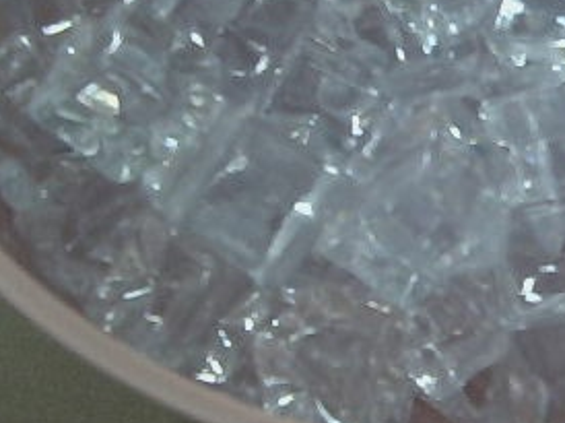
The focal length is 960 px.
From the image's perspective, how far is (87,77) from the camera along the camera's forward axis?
0.17 m

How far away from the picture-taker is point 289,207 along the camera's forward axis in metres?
0.17

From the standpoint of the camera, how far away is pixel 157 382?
120mm

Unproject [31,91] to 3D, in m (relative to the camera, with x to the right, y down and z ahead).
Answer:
(-0.042, -0.020, 0.169)

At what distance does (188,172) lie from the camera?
166 millimetres

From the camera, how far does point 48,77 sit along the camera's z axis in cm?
16.9

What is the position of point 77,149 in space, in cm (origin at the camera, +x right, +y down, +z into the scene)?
(-3.4, -1.0, 16.6)

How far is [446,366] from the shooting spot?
0.520 feet

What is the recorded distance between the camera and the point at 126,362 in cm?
12.1

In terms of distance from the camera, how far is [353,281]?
0.532 feet

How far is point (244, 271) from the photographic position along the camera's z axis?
0.529 ft
